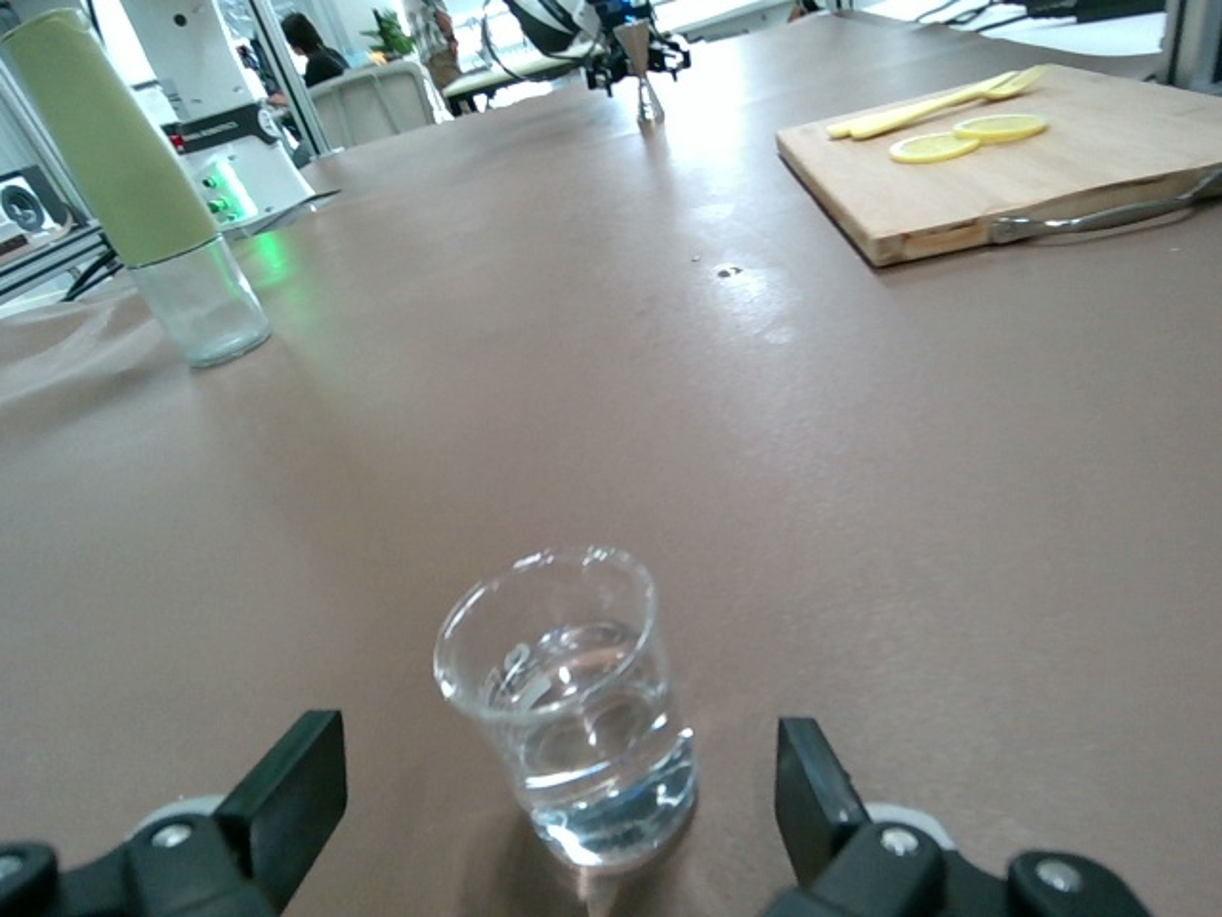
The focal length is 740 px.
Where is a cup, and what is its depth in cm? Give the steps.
Position in the image: (548, 654)
Edge pixels: (505, 573), (679, 831)
Size in pixels = √((679 - 505)² + (831 - 573)²) = 311 px
Real size ≈ 7.2 cm
Distance = focal length × real size / size in pixels = 740 × 7.2 / 311 = 17.1 cm
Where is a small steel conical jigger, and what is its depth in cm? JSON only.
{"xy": [634, 33], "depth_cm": 91.5}
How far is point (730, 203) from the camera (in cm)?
57.7
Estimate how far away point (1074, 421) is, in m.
0.258
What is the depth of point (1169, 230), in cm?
35.9
